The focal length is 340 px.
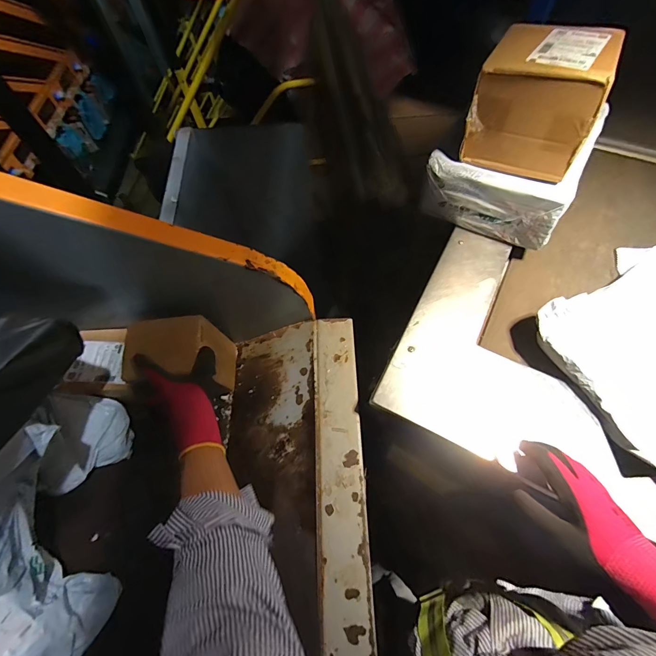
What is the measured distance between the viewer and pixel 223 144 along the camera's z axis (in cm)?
125.3

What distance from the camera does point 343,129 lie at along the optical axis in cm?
127.8

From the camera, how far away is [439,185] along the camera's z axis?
0.586 m

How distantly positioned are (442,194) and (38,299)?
2.114ft

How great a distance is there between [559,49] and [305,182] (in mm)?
1126

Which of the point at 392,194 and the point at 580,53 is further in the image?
the point at 392,194

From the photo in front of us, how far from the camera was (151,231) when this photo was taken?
43.6 cm

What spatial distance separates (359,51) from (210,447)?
131.7cm

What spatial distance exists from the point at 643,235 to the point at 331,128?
1.065 metres

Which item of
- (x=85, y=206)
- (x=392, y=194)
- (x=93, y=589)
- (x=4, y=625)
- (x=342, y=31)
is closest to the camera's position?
(x=85, y=206)

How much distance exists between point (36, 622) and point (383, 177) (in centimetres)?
144.0

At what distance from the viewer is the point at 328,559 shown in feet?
1.477

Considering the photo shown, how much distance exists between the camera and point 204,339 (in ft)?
1.748

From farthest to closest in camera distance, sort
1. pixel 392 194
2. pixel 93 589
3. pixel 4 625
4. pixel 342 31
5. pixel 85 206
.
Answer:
pixel 392 194 → pixel 342 31 → pixel 93 589 → pixel 4 625 → pixel 85 206

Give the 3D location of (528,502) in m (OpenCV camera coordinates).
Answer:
(0.218, 0.190, 0.374)

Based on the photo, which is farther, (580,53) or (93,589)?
(93,589)

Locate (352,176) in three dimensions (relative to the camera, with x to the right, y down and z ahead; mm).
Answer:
(99, -613, 1381)

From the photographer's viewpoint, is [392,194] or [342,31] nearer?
[342,31]

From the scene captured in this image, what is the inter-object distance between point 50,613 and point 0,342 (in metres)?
0.393

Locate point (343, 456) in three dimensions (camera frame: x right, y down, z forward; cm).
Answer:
(2.3, 19.1, 51.0)

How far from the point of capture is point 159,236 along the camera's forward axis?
438mm

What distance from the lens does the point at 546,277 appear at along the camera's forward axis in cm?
62.2

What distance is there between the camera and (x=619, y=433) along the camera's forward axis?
45.5 cm
